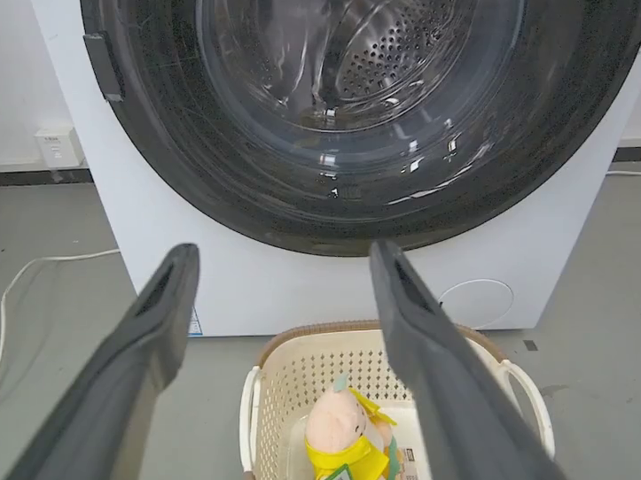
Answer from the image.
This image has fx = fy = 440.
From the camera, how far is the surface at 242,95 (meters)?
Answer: 0.468
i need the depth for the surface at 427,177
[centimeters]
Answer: 47.4
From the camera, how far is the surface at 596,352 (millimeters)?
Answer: 697
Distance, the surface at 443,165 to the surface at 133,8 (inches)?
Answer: 13.3
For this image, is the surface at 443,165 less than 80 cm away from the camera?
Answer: yes
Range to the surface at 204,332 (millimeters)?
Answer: 678
